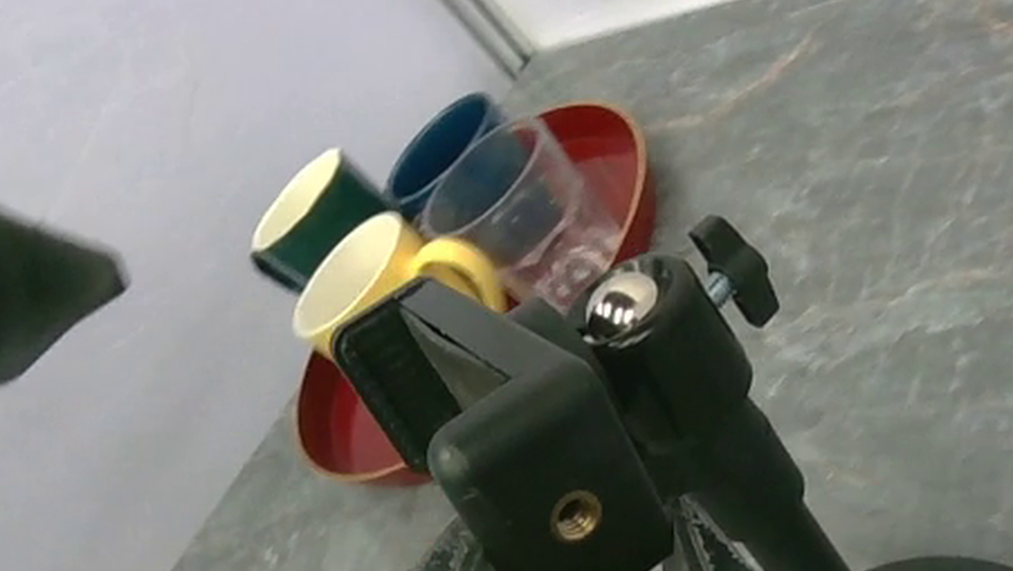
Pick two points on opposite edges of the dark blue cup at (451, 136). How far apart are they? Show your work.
Physical size ≈ 8.6 cm
Edge pixels: (395, 199), (487, 97)
Apparent size = √((487 - 395)² + (199 - 97)²) = 137 px
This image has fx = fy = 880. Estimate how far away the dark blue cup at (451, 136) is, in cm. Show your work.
Distance = focal length × physical size / apparent size = 880 × 8.6 / 137 = 55.2 cm
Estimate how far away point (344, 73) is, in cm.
76.3
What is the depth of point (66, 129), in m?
0.642
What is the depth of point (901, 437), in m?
0.321
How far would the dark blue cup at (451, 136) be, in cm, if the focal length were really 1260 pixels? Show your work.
Distance = focal length × physical size / apparent size = 1260 × 8.6 / 137 = 79.1 cm
